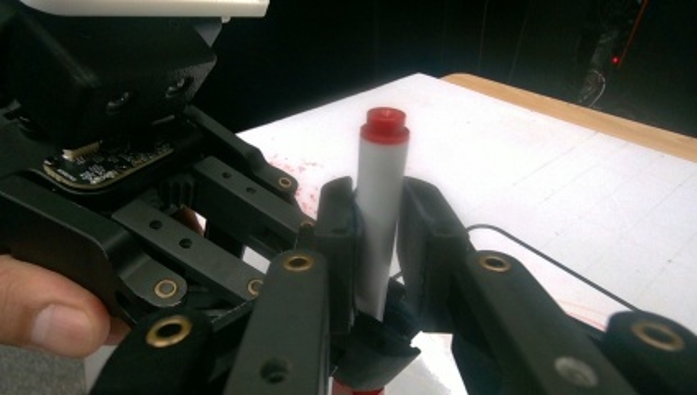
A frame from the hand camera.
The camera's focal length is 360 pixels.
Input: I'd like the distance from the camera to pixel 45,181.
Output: 3.9 inches
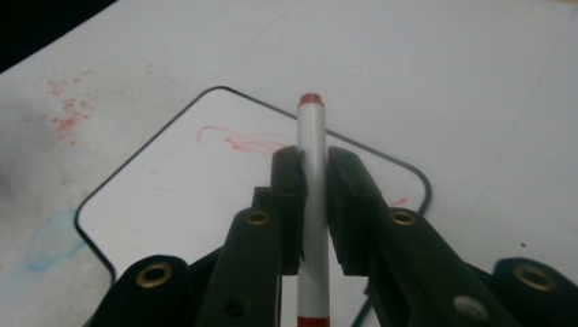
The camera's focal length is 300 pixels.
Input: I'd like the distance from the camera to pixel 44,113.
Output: 12.0 inches
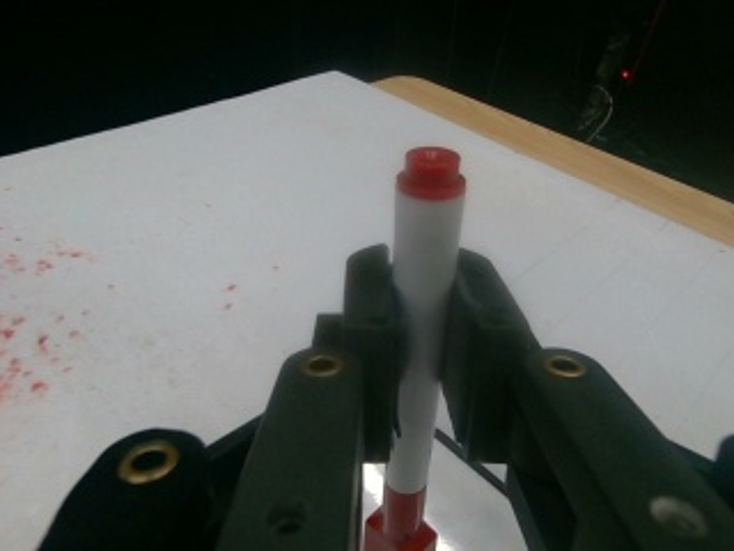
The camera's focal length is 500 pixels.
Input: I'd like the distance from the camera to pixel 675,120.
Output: 59.8 inches
